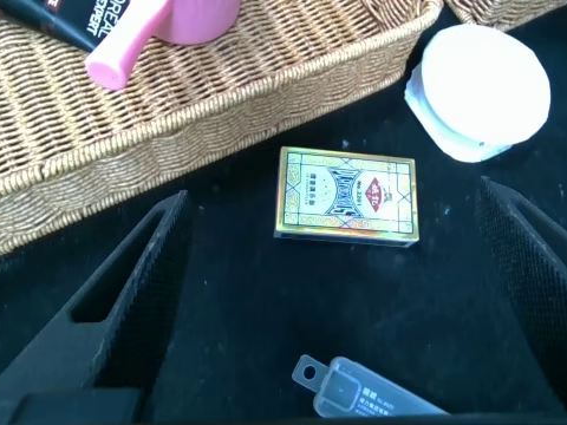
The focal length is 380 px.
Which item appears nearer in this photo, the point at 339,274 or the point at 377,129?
the point at 339,274

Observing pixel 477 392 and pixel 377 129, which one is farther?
pixel 377 129

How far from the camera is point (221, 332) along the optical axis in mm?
241

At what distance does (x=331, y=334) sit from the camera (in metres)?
0.243

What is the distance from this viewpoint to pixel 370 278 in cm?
25.7

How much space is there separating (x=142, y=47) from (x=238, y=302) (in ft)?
0.544

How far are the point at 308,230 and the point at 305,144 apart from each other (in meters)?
0.074

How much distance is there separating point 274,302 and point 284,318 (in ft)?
0.038

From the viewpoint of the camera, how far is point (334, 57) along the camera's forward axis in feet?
0.755

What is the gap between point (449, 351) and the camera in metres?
0.243

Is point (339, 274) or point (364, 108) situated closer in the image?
point (339, 274)

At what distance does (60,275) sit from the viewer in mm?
247

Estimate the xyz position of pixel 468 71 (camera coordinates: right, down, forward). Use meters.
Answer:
(0.136, -0.104, 0.273)

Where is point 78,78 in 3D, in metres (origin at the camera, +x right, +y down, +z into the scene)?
(-0.150, -0.098, 0.286)

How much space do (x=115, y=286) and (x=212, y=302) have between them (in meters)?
0.167

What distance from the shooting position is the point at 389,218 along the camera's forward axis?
25.3 centimetres

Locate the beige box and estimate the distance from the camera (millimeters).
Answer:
[347,195], 257 millimeters

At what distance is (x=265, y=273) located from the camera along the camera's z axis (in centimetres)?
25.5
